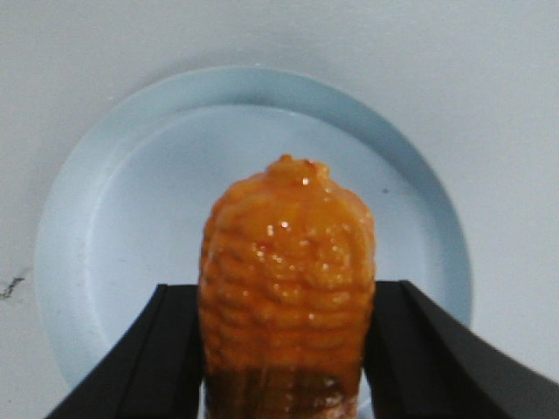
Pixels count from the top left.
Input: The spot at pixel x=508, y=159 — depth? A rough figure will do.
Output: 19 centimetres
Input: What's the depth of the spot at pixel x=82, y=258 in this frame? A rough figure will do.
Output: 20 centimetres
Input: Check which of the spot at pixel x=421, y=399 and the spot at pixel x=227, y=146 is farther from the camera.
Output: The spot at pixel x=227, y=146
Input: Let me know whether the spot at pixel x=22, y=174 is farther from the camera than 51 centimetres. Yes or no?
Output: No
Input: Estimate the camera's range to the spot at pixel x=493, y=324. A rough figure will do.
Output: 19 centimetres
Input: Depth reading at the spot at pixel x=150, y=72? A rough figure will do.
Output: 20 centimetres
Input: What's the spatial distance between the spot at pixel x=508, y=159 and the spot at pixel x=22, y=174? A rough figure will do.
Output: 22 centimetres
Input: Straight-line distance, the spot at pixel x=150, y=72 to the spot at pixel x=493, y=324? A rough figure will do.
Output: 19 centimetres
